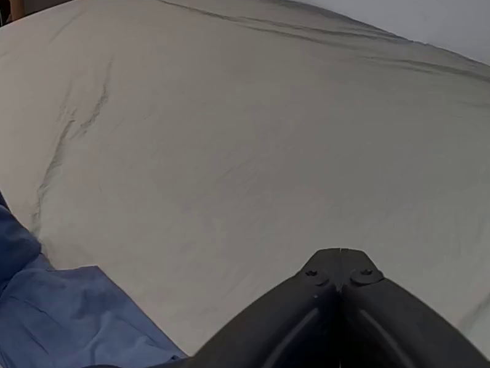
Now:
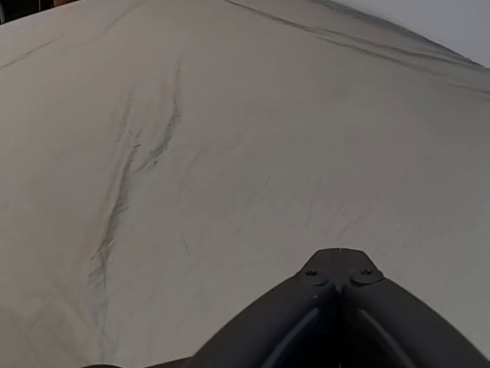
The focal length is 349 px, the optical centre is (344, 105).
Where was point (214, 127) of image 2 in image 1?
[133, 103]
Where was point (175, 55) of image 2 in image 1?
[110, 51]
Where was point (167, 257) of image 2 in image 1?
[85, 196]
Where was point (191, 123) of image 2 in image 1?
[116, 102]
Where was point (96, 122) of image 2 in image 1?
[42, 108]
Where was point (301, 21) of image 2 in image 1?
[228, 12]
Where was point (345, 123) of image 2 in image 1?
[246, 93]
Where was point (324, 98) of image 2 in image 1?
[232, 75]
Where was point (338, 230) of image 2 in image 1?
[220, 173]
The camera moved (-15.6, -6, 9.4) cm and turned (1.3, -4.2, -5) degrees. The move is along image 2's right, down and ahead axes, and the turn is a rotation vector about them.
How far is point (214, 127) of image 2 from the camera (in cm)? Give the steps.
Match in image 1: (133, 103)
Lens distortion: too large to triangulate
Depth by eye ~ 54.0 cm
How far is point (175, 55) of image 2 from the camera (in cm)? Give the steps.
Match in image 1: (110, 51)
Lens distortion: too large to triangulate
Depth by eye ~ 69.9 cm
